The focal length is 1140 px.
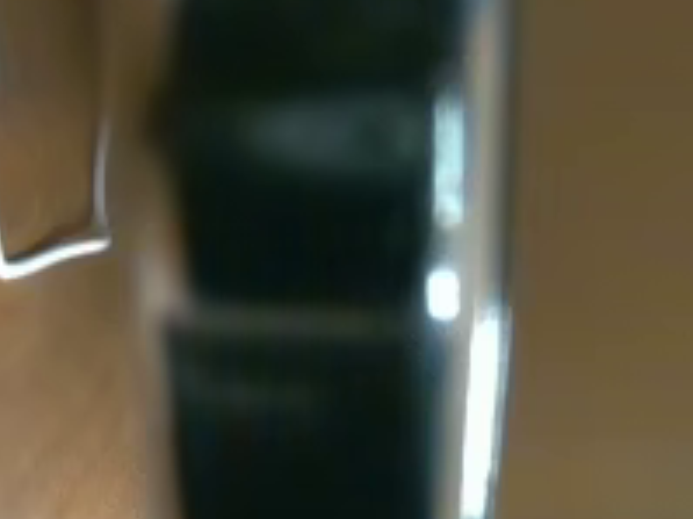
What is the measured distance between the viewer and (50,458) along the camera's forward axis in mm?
658

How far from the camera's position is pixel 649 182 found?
2.942ft

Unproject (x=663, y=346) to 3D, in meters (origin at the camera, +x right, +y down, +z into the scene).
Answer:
(0.261, 0.073, 0.926)

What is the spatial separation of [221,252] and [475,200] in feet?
0.038

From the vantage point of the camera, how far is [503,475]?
95.8cm

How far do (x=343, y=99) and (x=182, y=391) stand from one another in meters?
0.015

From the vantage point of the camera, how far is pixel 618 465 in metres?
0.951

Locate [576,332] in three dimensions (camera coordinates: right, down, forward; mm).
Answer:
(189, 61, 927)

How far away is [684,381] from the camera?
0.930 m

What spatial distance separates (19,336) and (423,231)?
0.601 metres

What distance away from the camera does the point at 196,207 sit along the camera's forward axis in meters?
0.050

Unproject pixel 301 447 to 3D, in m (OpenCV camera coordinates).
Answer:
(-0.002, 0.009, 0.053)

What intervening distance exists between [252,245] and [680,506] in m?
0.974

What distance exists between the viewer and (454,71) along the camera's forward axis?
50 millimetres

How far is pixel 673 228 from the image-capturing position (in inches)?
35.55

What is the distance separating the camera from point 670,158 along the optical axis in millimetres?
892
